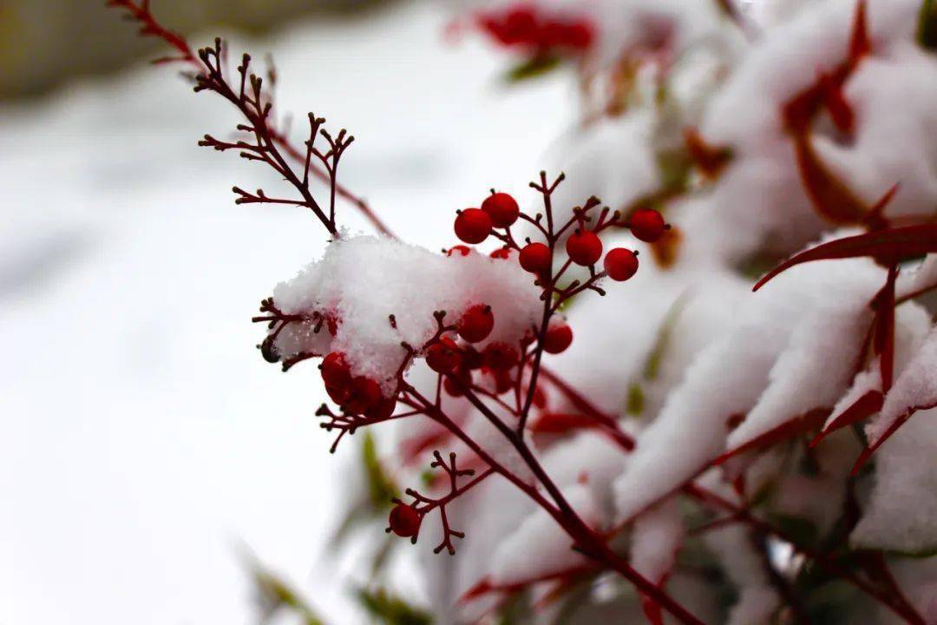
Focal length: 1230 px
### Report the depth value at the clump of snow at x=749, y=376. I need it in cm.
30.7 centimeters

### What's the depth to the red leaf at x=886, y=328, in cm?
26.6 centimeters

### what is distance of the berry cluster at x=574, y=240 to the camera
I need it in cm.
25.5 centimeters

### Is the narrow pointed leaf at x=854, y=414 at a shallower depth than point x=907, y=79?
yes

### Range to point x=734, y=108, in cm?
40.0 centimeters

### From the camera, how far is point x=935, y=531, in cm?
27.2 centimeters

